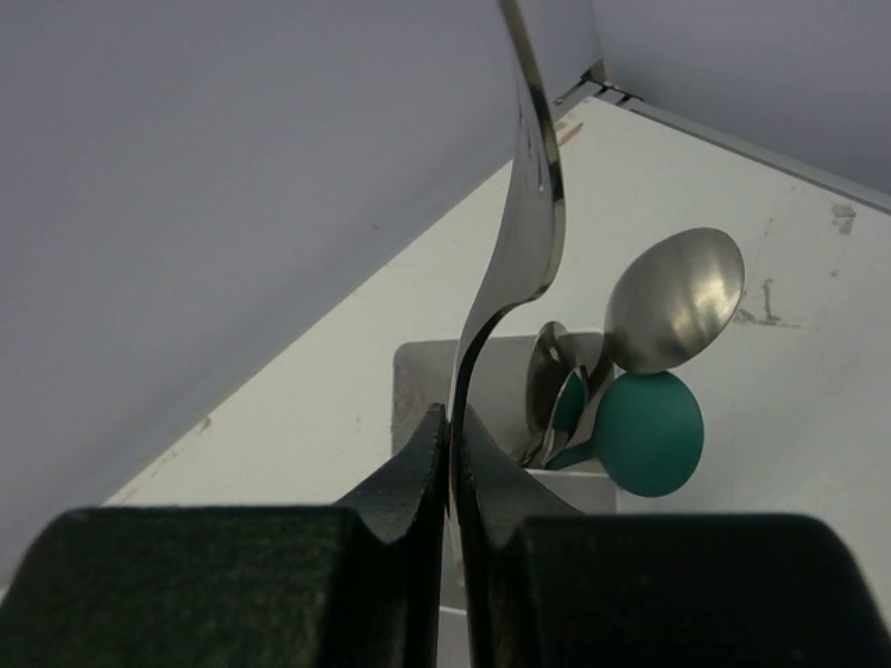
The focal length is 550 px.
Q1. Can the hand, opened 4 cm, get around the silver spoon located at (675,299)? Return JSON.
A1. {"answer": false}

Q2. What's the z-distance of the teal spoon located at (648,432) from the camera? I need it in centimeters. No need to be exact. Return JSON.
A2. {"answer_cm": 17}

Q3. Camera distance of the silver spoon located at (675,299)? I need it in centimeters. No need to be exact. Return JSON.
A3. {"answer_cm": 17}

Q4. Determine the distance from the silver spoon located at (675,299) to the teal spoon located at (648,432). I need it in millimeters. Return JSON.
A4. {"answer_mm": 42}

